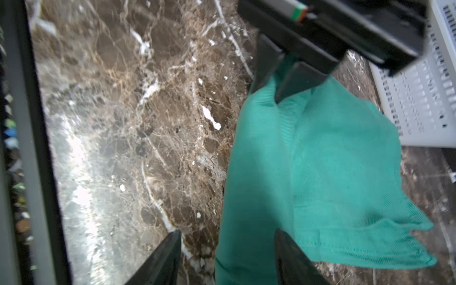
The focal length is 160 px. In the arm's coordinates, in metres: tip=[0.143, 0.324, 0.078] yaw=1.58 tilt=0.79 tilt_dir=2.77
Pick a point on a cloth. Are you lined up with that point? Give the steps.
Cloth: at (314, 173)
Spot straight below the gripper: (202, 219)
Gap right in the picture ~ 0.126 m
Gap up in the picture ~ 0.044 m
Picture right, in the arm's axes = (cos(yaw), sin(yaw)) = (cos(1.58), sin(1.58)) = (-0.009, 1.000)
Picture up, in the arm's axes = (-sin(yaw), cos(yaw)) = (-1.000, -0.009)
Move = gap right * picture right + gap up * picture up = 0.126 * (-0.009, 1.000) + 0.044 * (-1.000, -0.009) = (-0.045, 0.126) m
New position = tip + move = (0.143, 0.324) + (-0.045, 0.126) = (0.098, 0.450) m
Distance to move = sqrt((-0.045)**2 + 0.126**2) = 0.134 m
Lined up (within 0.02 m)? 0.134 >= 0.02, so no
